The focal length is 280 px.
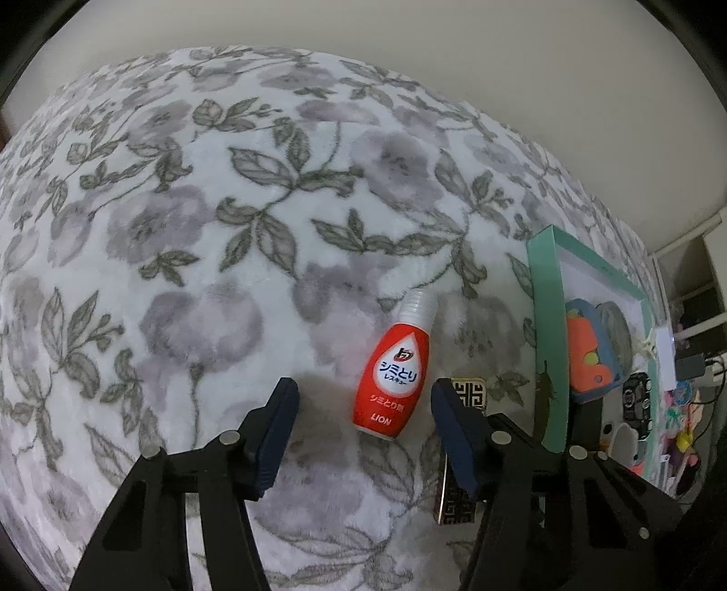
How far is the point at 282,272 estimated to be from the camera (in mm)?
139

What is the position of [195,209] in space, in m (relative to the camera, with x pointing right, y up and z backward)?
(-0.099, 0.061, -0.136)

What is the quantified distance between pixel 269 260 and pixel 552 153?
1.372 ft

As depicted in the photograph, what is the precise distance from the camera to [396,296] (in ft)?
0.499

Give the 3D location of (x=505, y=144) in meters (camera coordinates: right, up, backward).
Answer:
(0.161, 0.191, -0.244)

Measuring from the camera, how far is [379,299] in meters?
0.149

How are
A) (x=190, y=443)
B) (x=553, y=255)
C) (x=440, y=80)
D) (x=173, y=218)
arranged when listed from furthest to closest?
1. (x=440, y=80)
2. (x=553, y=255)
3. (x=173, y=218)
4. (x=190, y=443)

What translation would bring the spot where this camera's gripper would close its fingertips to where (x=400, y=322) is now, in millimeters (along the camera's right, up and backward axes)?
(19, 30, -5)

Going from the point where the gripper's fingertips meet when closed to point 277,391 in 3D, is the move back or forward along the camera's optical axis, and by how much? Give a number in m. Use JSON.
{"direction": "back", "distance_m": 0.028}

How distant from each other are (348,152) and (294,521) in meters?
0.227

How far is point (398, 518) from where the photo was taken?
116 millimetres

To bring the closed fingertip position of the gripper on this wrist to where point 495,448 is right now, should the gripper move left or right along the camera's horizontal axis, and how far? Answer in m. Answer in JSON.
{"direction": "right", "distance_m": 0.040}

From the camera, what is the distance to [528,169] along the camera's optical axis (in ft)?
0.793

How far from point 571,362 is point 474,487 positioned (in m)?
0.122

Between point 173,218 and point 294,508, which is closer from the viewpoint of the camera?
point 294,508

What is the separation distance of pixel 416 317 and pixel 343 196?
0.290ft

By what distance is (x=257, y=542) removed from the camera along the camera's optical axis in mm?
95

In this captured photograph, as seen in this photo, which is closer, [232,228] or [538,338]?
[232,228]

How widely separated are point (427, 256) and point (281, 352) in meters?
0.102

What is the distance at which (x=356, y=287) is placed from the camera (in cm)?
14.8

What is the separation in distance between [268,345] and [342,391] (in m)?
0.042

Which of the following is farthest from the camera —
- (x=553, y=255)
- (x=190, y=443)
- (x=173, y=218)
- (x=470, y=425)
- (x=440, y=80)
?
(x=440, y=80)

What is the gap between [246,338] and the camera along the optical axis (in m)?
0.125

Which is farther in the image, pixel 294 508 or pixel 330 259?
pixel 330 259

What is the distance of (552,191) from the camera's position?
0.244 metres

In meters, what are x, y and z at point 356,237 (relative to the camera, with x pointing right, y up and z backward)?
(-0.003, 0.044, -0.157)

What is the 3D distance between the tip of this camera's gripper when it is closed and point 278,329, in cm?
4.8
